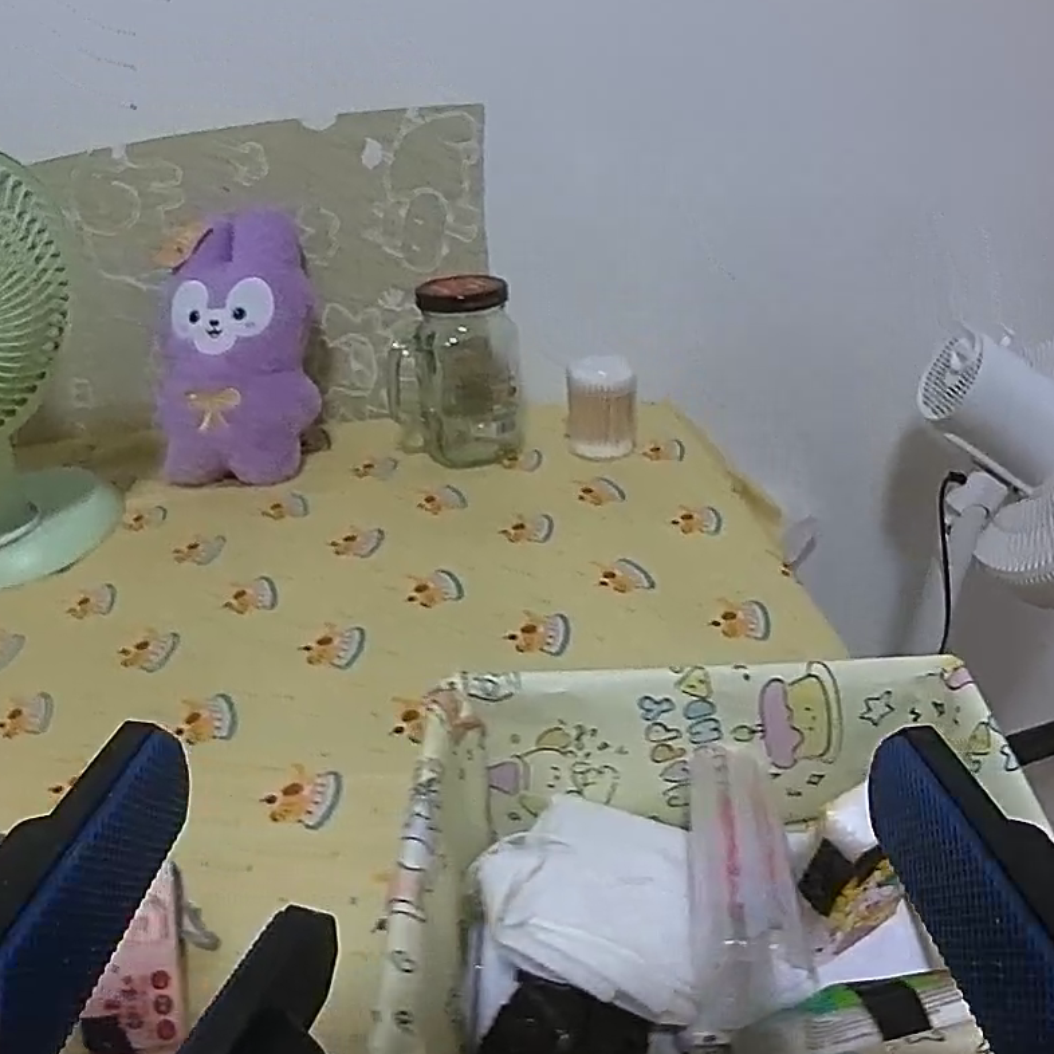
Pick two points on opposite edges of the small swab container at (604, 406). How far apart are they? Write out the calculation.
Real size ≈ 8.3 cm
Opposite edges: (601, 357), (601, 459)
Size in the image = 459 − 357 = 102 px
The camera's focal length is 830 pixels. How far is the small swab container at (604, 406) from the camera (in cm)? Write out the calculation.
Distance from the camera = focal length × real size ÷ size in the image = 830 × 8.3 ÷ 102 = 67.5 cm
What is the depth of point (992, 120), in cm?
68.5
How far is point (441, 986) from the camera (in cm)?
20.0
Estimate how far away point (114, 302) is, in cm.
67.2
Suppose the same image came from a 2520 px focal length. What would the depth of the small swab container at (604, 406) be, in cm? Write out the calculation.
Distance from the camera = focal length × real size ÷ size in the image = 2520 × 8.3 ÷ 102 = 205.1 cm
